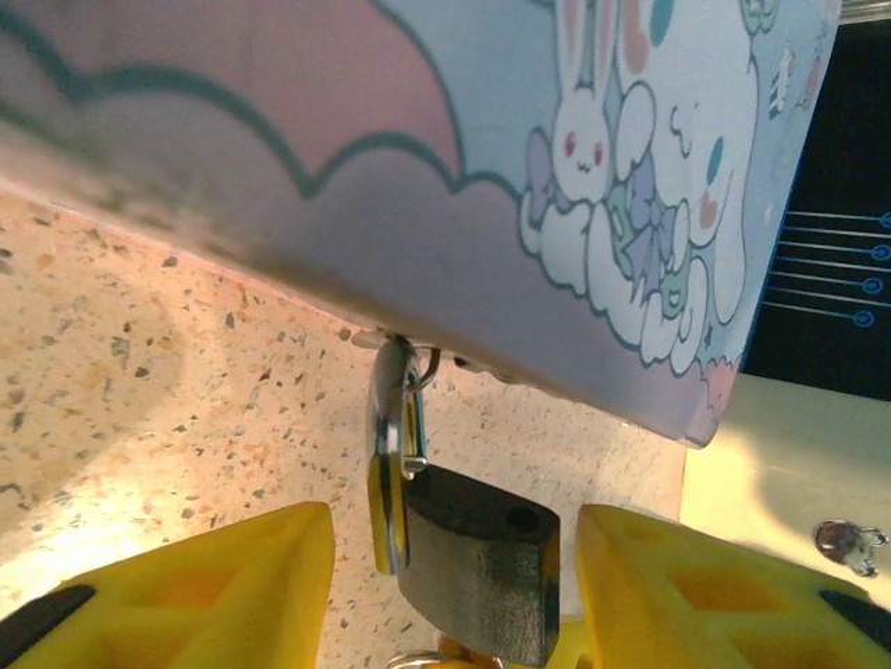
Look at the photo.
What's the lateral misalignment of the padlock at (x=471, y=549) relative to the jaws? 0.3 centimeters right, approximately.
